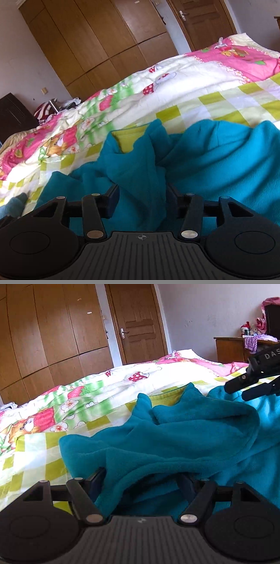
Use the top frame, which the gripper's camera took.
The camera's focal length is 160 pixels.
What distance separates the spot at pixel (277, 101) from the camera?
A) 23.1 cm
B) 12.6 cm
A)

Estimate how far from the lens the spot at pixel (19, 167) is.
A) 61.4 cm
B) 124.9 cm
A)

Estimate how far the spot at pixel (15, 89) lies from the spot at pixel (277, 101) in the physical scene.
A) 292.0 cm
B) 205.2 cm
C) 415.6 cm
B)

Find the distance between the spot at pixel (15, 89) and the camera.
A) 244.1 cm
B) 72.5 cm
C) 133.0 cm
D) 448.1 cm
C)

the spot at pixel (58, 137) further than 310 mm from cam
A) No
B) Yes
B)

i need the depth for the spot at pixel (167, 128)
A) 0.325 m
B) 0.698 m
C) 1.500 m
A)

